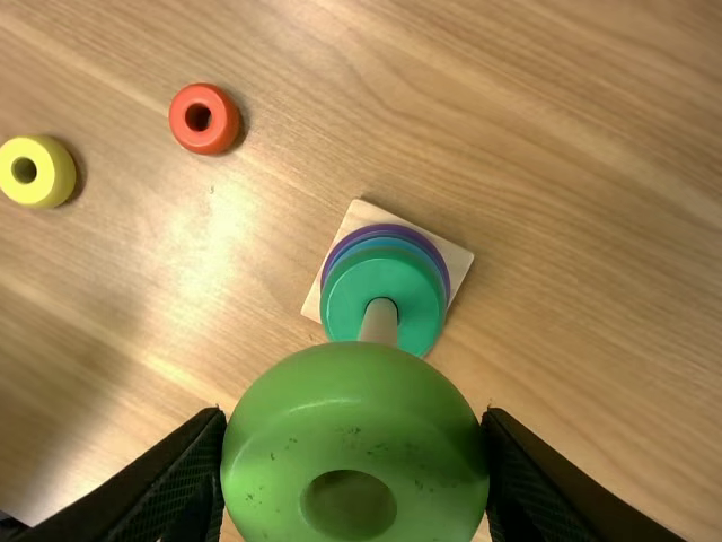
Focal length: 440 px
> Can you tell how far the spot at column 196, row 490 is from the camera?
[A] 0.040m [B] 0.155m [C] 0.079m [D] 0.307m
[C] 0.079m
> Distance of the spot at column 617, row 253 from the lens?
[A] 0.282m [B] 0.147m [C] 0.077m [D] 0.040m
[A] 0.282m
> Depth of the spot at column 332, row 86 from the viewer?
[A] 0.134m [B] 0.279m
[B] 0.279m
